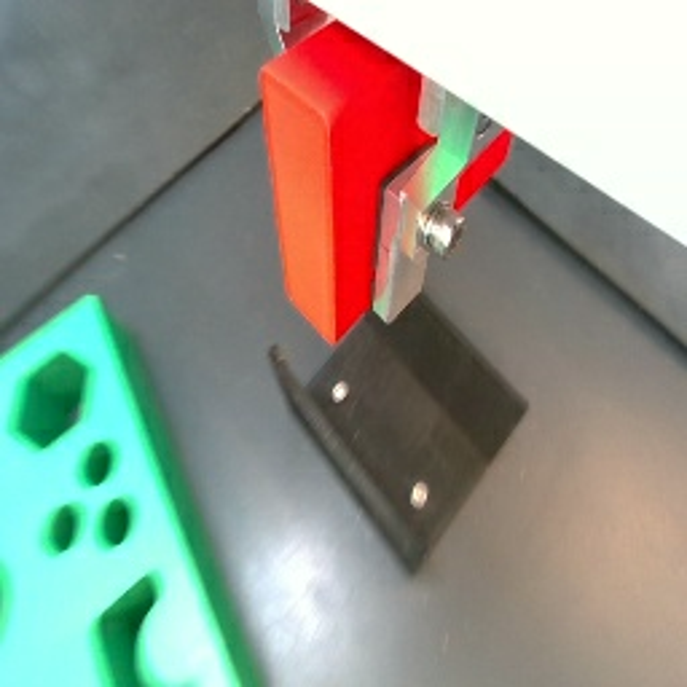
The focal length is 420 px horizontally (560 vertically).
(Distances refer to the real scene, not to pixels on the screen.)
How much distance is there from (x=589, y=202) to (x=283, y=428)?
0.864 ft

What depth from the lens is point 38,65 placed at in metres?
0.33

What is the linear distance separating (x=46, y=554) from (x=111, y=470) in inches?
2.05

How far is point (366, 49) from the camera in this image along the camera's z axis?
0.337 ft

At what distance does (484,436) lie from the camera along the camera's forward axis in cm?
27.7

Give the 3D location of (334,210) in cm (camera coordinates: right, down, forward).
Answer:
(0.0, -2.7, 11.1)

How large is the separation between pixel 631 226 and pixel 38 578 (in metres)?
0.42

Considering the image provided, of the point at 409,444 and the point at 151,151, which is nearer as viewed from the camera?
the point at 409,444

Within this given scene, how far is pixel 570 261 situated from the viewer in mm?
333

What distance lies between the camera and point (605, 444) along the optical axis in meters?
0.28

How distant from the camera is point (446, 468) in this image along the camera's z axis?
0.916ft

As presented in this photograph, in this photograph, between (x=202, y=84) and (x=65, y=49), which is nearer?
(x=65, y=49)

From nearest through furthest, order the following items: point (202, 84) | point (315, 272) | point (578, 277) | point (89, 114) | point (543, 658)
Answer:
point (315, 272)
point (543, 658)
point (578, 277)
point (89, 114)
point (202, 84)

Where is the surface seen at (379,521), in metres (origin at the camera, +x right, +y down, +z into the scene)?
(0.025, 0.076, 0.241)

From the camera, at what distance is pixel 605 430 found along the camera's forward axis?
0.29 meters

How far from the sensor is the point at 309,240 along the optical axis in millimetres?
122

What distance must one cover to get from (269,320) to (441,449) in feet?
0.49

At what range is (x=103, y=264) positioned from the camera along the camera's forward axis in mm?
369

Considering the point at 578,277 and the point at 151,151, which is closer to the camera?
the point at 578,277

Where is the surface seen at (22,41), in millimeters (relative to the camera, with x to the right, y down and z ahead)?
(-243, -178, 324)

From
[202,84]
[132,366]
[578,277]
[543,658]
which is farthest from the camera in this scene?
[202,84]

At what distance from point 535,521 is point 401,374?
0.372 ft
